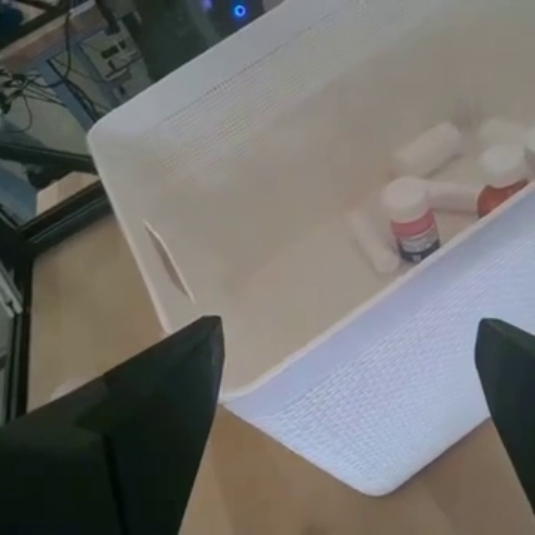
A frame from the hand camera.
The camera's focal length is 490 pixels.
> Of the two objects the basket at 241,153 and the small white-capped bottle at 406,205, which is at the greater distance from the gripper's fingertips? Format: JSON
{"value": "basket"}
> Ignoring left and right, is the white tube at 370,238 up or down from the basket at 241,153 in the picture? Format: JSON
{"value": "down"}
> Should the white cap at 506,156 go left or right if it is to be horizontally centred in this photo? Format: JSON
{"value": "left"}
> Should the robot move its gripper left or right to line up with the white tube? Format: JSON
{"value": "right"}
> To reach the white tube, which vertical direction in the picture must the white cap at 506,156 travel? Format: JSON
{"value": "down"}
